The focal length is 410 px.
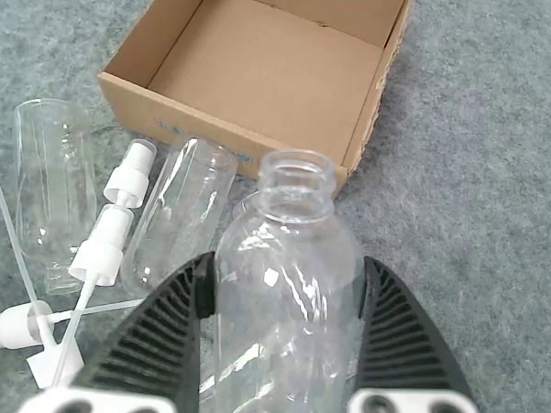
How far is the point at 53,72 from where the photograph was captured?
1.030ft

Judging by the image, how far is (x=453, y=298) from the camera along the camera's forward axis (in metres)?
0.263

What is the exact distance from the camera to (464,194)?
29.4 cm

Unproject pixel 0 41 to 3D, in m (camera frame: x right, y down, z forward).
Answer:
(-0.212, -0.127, 0.323)

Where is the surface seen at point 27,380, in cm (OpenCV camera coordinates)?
(-13.5, 9.5, 23.1)

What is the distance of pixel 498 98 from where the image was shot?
0.331 meters

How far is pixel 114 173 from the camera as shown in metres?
0.266

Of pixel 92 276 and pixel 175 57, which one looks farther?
pixel 175 57

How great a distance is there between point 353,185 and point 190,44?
17.3cm

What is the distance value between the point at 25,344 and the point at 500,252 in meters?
0.294

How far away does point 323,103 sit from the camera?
0.317m

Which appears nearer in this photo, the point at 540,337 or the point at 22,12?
the point at 540,337

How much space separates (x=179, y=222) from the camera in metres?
0.271

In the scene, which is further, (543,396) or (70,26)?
(70,26)

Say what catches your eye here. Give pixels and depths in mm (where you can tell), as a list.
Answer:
- clear plastic bottle (293, 210)
- square brown cardboard box (214, 129): 251 mm

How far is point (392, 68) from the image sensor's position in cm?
33.7

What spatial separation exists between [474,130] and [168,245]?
0.243 metres

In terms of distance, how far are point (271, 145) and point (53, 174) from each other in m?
0.150
